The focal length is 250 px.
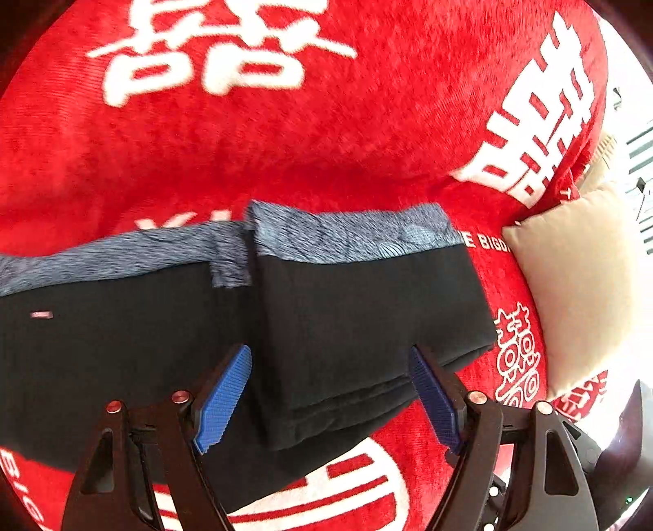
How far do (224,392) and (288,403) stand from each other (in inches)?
2.91

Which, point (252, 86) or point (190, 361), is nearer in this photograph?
point (252, 86)

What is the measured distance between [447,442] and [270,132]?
0.605ft

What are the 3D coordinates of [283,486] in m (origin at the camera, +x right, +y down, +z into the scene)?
(-0.034, 0.157, 0.140)

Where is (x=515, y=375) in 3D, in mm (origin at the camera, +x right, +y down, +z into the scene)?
(285, 148, 285)

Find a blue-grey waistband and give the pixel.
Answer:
(351,235)

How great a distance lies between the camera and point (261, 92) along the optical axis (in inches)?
4.42

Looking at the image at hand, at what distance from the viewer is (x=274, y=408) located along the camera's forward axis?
0.496 ft

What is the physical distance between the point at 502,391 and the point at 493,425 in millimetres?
306

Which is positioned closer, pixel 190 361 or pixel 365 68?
pixel 365 68

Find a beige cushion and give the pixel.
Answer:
[579,286]

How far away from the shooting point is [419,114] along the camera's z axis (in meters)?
0.157

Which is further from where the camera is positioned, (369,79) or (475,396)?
(369,79)

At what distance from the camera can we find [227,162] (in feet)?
0.502

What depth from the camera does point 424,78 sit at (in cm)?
12.6

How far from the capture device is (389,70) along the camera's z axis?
115 mm

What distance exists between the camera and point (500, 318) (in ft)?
1.012

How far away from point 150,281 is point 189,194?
0.075 m

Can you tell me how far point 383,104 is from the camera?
14.3cm
